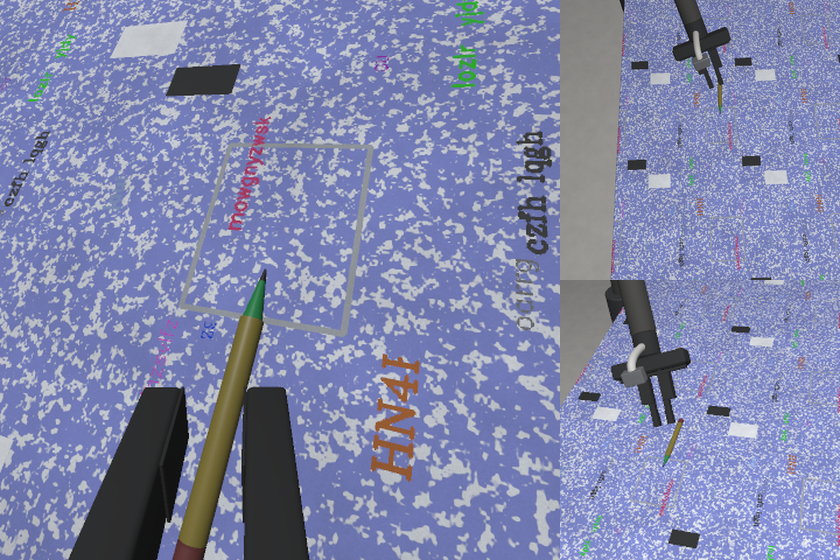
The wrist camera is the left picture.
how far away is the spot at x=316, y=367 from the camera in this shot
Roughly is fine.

Around 14 cm

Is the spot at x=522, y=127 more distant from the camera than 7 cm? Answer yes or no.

Yes

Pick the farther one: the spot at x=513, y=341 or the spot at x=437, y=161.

The spot at x=437, y=161

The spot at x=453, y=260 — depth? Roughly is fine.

Around 15 cm

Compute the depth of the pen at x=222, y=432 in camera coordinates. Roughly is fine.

Around 12 cm

